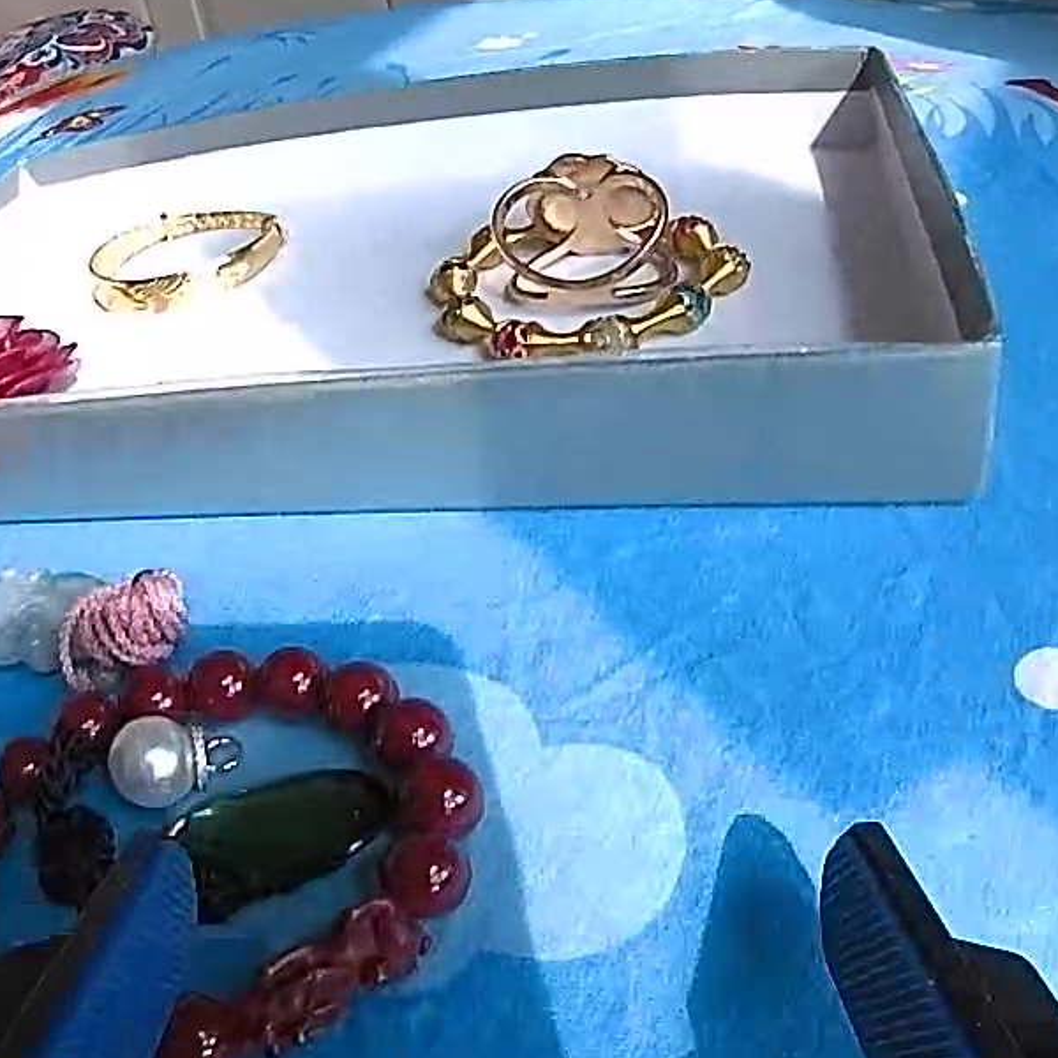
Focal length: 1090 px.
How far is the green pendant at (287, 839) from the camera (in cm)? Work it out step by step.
True size: about 1.5 cm
Opposite edges: (264, 783), (306, 882)
Size in pixels = sqrt((306 - 264)^2 + (882 - 783)^2) = 108 px
Depth = focal length * true size / size in pixels = 1090 * 1.5 / 108 = 15.1 cm
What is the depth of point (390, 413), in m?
0.182
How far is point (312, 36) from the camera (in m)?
0.498
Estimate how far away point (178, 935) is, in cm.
10.9
